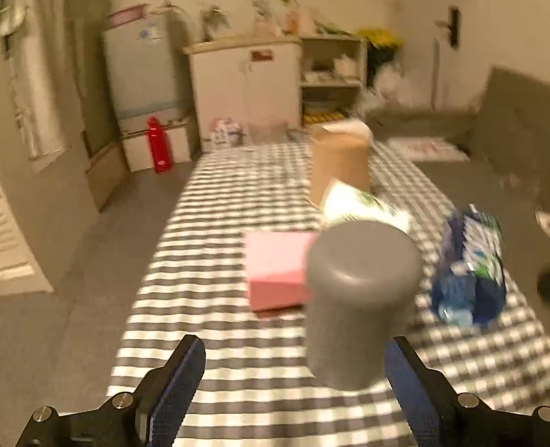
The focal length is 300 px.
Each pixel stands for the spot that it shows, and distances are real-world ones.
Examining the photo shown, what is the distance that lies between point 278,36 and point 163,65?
76.8 centimetres

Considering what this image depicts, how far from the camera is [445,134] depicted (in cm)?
120.5

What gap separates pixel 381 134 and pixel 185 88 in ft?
4.627

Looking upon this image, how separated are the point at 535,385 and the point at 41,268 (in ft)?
4.733

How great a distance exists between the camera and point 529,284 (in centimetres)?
49.2

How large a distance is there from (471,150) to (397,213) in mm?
1202

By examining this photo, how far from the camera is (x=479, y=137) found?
108.2cm

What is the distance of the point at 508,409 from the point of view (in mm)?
139

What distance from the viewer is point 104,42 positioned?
1.508 meters

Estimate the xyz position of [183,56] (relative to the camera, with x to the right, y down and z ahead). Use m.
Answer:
(-0.659, -1.215, 1.858)

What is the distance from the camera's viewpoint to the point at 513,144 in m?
0.862

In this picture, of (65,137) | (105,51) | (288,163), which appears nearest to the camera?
(288,163)

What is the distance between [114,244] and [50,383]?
0.723 m

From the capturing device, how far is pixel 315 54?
200.7 centimetres

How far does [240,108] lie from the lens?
1993 mm

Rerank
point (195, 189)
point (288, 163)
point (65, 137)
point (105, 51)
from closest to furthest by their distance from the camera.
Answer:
1. point (195, 189)
2. point (288, 163)
3. point (65, 137)
4. point (105, 51)

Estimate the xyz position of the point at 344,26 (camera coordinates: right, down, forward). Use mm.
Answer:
(519, -1624, 2028)

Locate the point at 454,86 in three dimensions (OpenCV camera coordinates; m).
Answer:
(1.002, -0.831, 1.387)

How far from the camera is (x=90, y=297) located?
984 mm

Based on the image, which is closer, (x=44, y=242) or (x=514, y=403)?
(x=514, y=403)

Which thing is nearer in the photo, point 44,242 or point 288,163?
point 288,163

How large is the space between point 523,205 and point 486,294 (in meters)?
0.892

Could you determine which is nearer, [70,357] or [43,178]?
[70,357]
